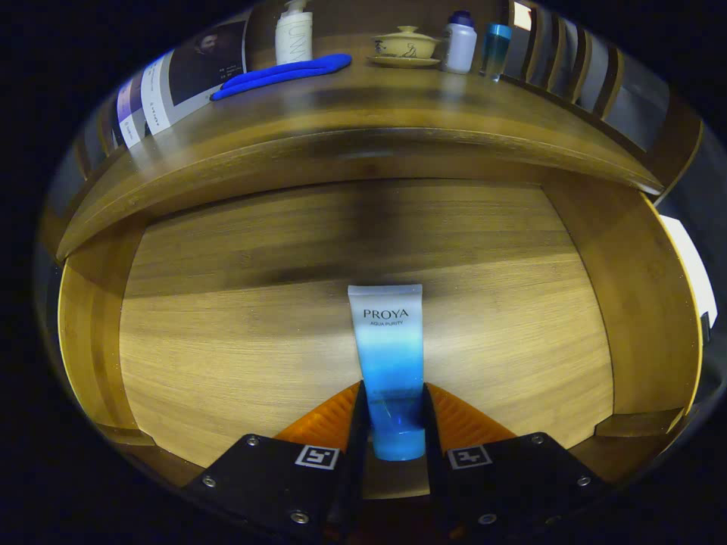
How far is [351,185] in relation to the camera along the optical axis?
222mm

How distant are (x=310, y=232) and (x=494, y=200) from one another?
0.173 m

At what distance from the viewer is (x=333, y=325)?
0.525 feet

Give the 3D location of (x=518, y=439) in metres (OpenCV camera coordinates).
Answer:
(0.054, 0.070, 0.056)

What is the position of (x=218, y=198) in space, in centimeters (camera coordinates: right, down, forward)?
(-15.9, -9.2, 22.4)

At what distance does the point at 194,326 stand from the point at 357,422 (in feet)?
0.506

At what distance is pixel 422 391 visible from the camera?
0.422 feet

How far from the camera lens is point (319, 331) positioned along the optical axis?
0.159 meters

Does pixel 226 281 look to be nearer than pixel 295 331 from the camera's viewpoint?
No

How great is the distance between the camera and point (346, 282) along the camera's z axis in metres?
0.176

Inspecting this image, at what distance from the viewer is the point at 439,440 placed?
73mm

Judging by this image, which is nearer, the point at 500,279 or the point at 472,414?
the point at 472,414

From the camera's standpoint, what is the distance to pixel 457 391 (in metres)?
0.134

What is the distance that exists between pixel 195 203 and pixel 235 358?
0.650 feet

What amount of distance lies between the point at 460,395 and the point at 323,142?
6.76 inches

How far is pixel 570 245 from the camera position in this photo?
175mm

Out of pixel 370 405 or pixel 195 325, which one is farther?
pixel 195 325

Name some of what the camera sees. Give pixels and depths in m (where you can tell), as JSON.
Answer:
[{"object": "white pump bottle", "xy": [294, 33]}, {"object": "teal bottle", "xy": [497, 50]}, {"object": "wooden drawer", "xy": [91, 334]}, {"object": "blue-and-white cosmetic tube", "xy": [387, 341], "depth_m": 0.129}, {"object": "saucer", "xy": [404, 62]}, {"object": "dark cap", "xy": [460, 18]}]
